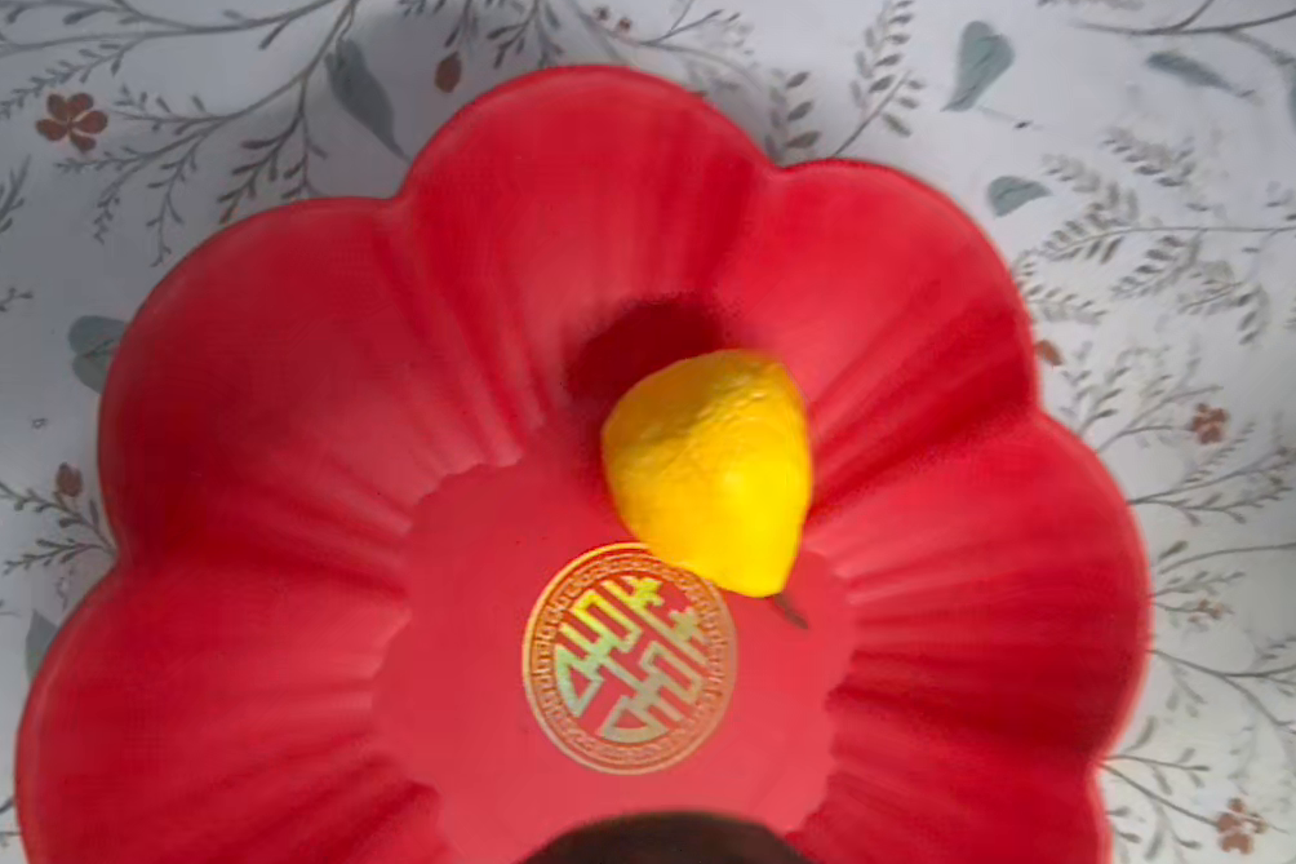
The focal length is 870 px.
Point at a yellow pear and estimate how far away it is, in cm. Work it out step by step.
Location: (710, 468)
Endpoints: (694, 357), (723, 589)
Span in pixels = sqrt((723 - 694)^2 + (589 - 357)^2) = 234 px
Real span ≈ 5.3 cm
Depth = focal length * real span / span in pixels = 870 * 5.3 / 234 = 19.7 cm
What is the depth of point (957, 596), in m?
0.245
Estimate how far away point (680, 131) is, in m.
0.200
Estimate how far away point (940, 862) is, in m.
0.239
